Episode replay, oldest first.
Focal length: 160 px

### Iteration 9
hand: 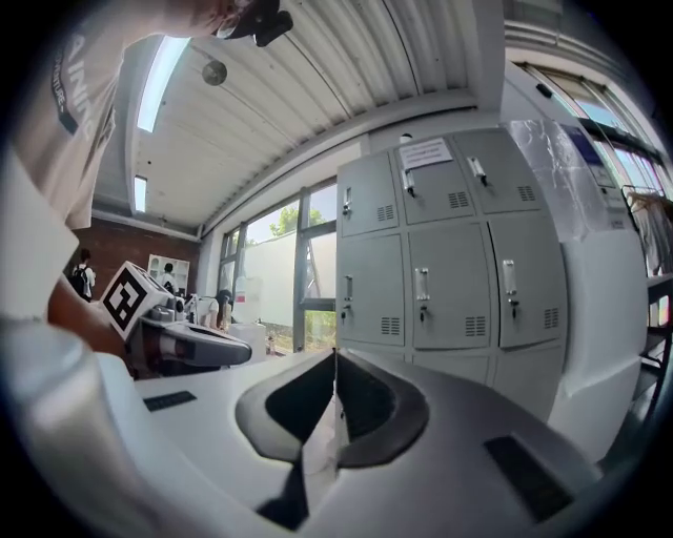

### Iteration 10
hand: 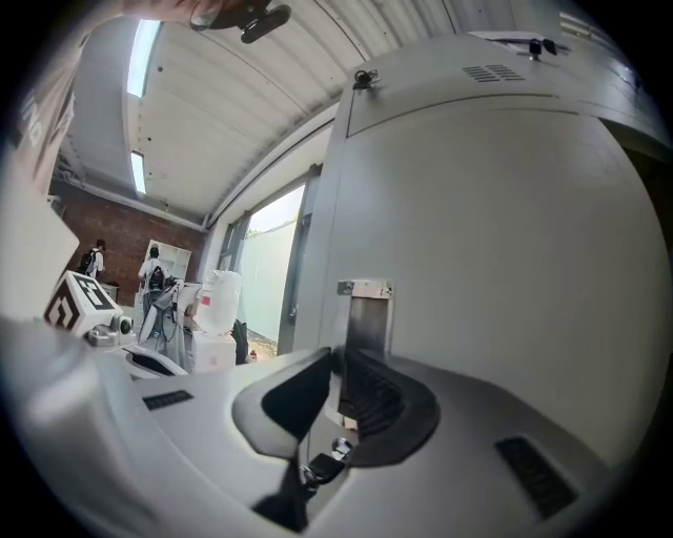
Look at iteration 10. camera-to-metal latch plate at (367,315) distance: 11 cm
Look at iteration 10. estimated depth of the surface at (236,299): 103 cm
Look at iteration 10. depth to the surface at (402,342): 8 cm
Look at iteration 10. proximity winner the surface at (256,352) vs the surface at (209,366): the surface at (209,366)
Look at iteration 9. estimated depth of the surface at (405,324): 52 cm
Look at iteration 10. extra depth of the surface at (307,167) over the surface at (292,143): 22 cm
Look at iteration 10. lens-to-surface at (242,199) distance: 212 cm
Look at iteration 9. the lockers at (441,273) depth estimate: 49 cm
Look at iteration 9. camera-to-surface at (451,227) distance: 49 cm
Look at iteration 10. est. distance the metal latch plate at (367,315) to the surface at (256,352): 181 cm
